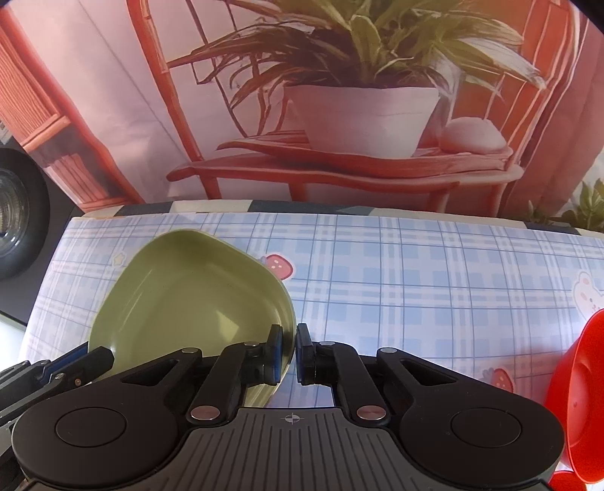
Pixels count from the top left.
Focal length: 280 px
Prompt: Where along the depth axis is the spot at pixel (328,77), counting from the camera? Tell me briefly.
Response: In this image, the depth of the spot at pixel (328,77) is roughly 20.3 cm.

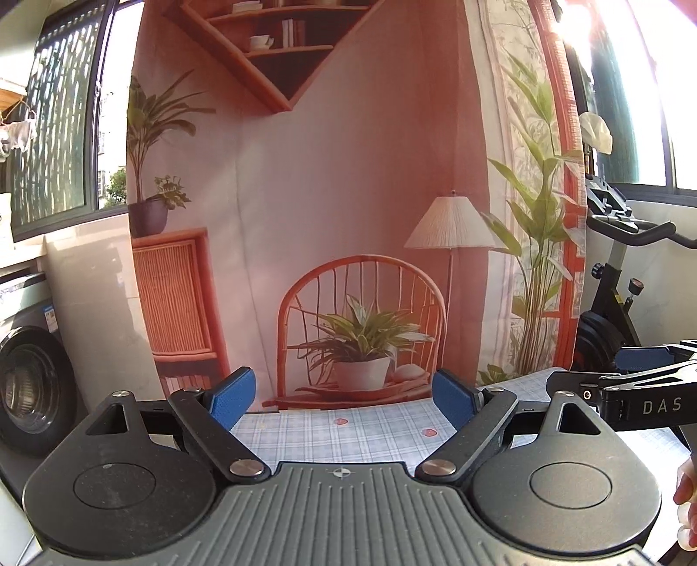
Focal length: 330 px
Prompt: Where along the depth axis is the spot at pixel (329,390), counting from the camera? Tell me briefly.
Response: In this image, the depth of the spot at pixel (329,390) is roughly 78.8 cm.

